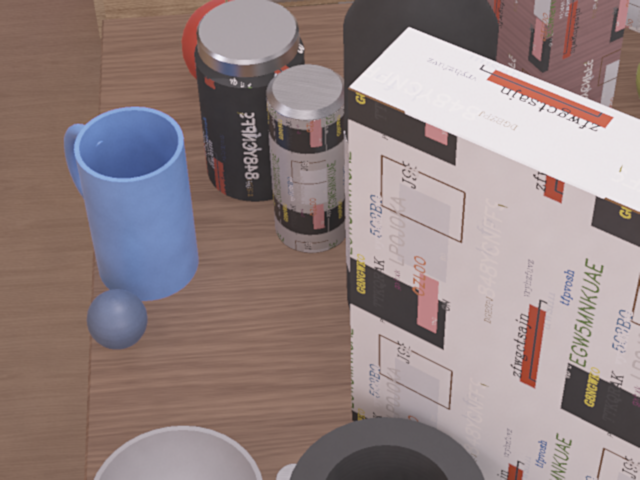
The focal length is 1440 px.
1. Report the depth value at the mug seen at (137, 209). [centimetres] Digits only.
92.0
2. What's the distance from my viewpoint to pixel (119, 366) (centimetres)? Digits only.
94.8
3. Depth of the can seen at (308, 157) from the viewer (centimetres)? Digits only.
93.9
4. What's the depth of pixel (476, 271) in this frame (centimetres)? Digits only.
74.2
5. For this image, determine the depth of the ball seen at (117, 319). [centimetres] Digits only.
92.9
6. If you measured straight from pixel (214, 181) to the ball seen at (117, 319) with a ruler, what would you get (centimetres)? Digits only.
15.9
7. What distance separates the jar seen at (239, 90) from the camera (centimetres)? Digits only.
96.2
